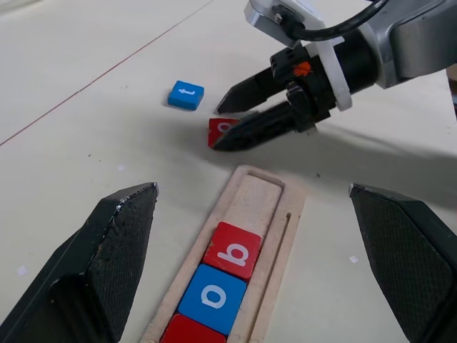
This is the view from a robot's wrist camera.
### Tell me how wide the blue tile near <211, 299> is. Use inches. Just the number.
1.2

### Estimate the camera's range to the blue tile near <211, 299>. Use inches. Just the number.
6.2

